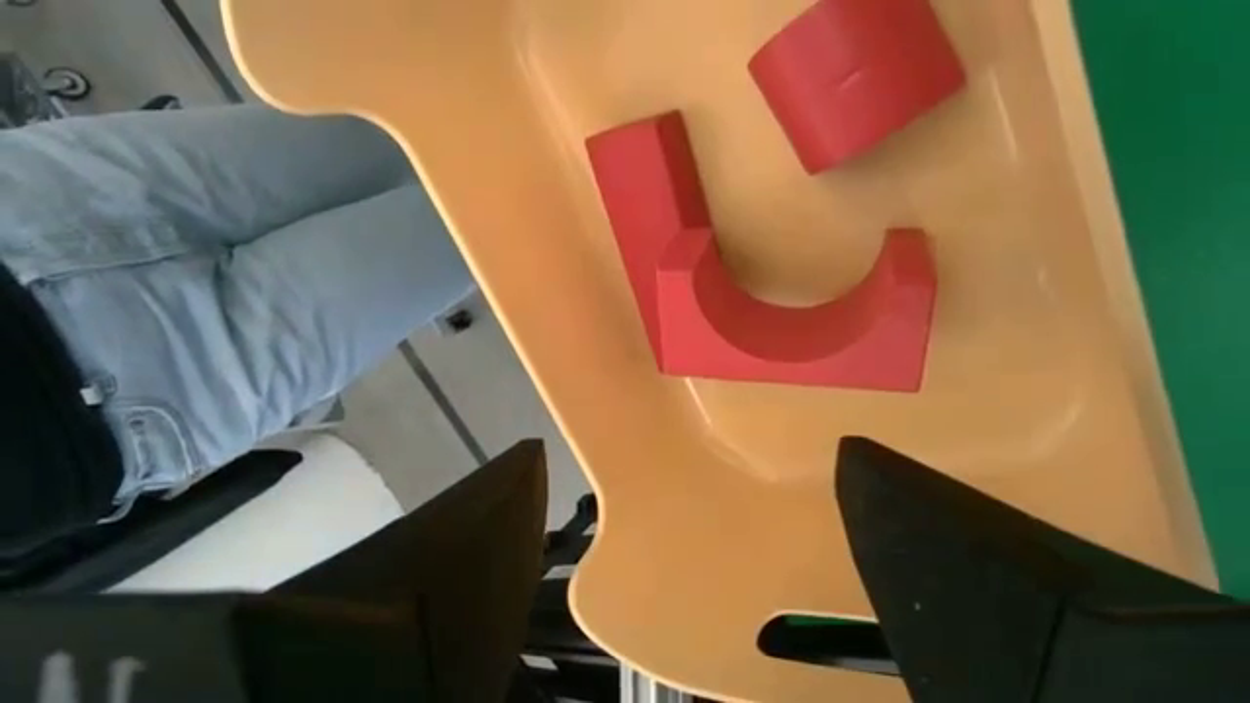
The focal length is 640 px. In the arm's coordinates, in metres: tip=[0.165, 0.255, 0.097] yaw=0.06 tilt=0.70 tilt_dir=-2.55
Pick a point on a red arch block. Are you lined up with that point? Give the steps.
Red arch block: pixel (797, 360)
Where the gripper would land if lowered straight down: (872, 249)
Gap right in the picture ~ -0.004 m
Gap up in the picture ~ -0.020 m
Picture right, in the arm's axes = (cos(yaw), sin(yaw)) = (cos(0.06), sin(0.06)) = (0.998, 0.060)
Picture up, in the arm's axes = (-sin(yaw), cos(yaw)) = (-0.060, 0.998)
Move = gap right * picture right + gap up * picture up = -0.004 * (0.998, 0.060) + (-0.020) * (-0.060, 0.998) = (-0.003, -0.020) m
Goal = tip + move = (0.165, 0.255) + (-0.003, -0.020) = (0.162, 0.235) m
Length of the move = sqrt((-0.003)**2 + (-0.020)**2) = 0.02022 m
Lined up (within 0.02 m)? 0.02022 >= 0.02, so no
